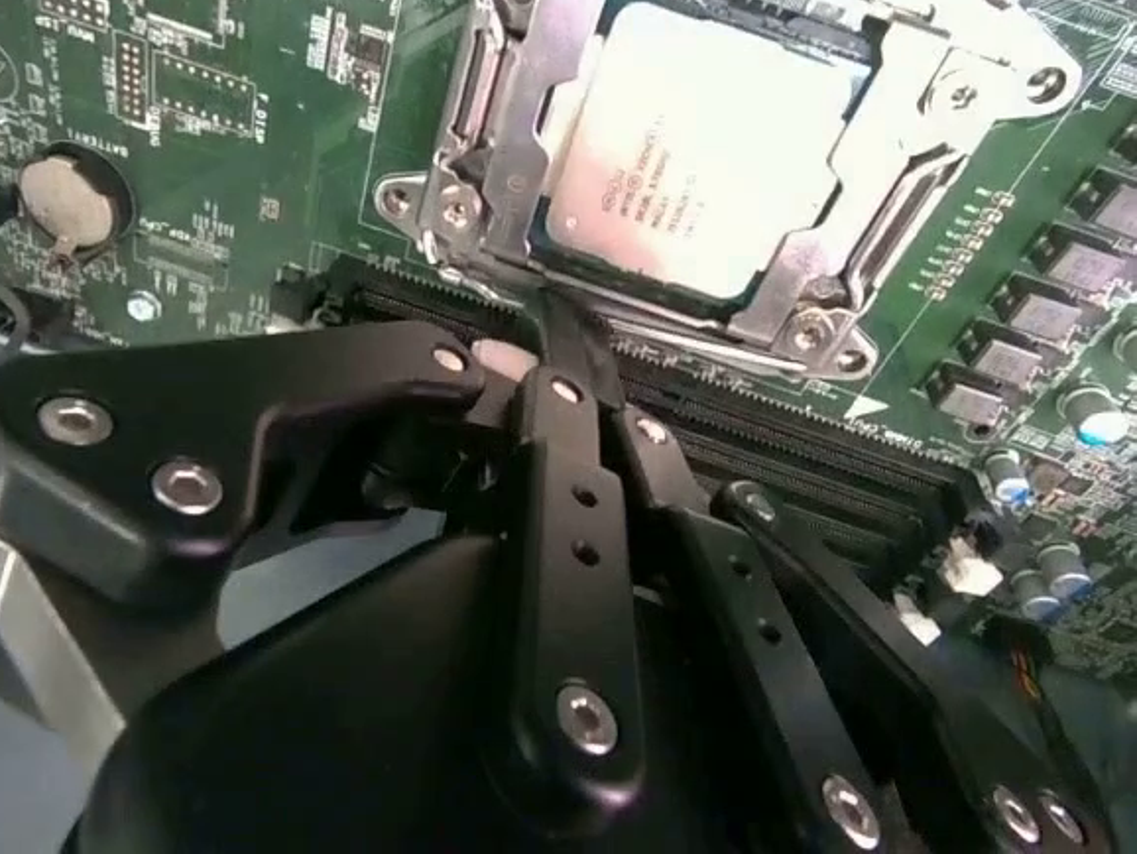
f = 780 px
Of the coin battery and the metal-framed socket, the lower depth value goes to the metal-framed socket.
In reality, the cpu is 4.4 cm wide.
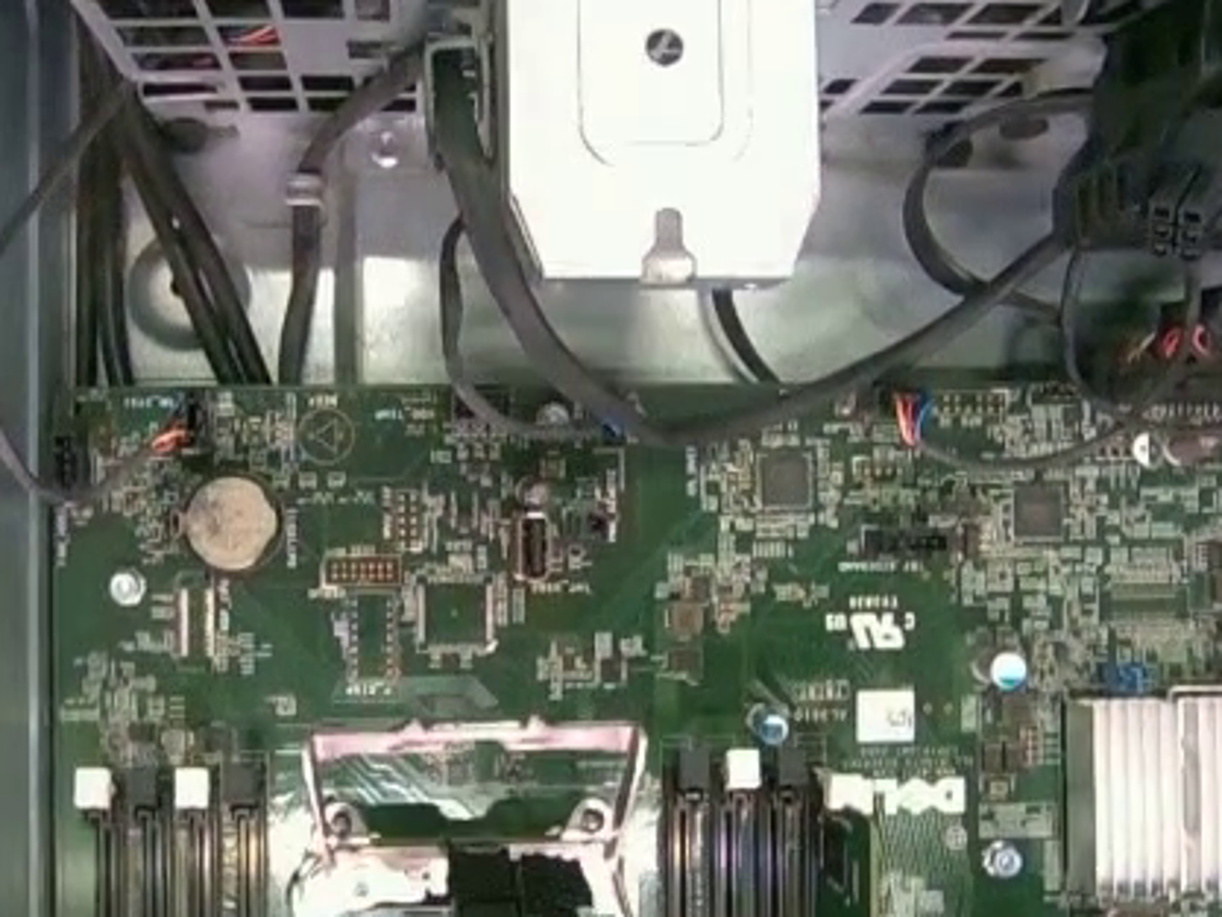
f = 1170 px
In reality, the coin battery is 2.2 cm wide.
